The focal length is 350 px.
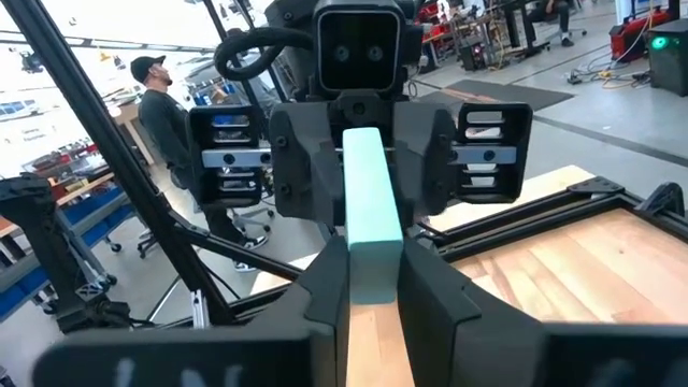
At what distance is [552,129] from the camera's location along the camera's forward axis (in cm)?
292.7

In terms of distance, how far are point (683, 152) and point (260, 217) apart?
3.124 m

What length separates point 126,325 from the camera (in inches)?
27.41

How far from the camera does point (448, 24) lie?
5.431m

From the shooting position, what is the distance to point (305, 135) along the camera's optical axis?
171 millimetres

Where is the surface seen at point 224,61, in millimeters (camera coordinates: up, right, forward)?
(77, -71, 207)

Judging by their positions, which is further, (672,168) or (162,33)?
(162,33)

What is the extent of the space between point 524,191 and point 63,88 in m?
0.814

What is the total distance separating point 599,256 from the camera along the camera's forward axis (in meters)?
0.492

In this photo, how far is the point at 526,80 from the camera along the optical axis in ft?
14.521

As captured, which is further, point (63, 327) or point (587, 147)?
point (587, 147)

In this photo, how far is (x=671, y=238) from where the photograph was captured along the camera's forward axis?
1.553 feet

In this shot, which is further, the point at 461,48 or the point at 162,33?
the point at 461,48

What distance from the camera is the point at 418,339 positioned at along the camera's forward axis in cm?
8.1

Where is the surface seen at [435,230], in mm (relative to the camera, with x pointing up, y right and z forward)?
(-75, 173, 649)

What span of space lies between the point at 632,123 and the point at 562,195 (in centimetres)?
260.1

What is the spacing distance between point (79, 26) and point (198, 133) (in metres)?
4.724
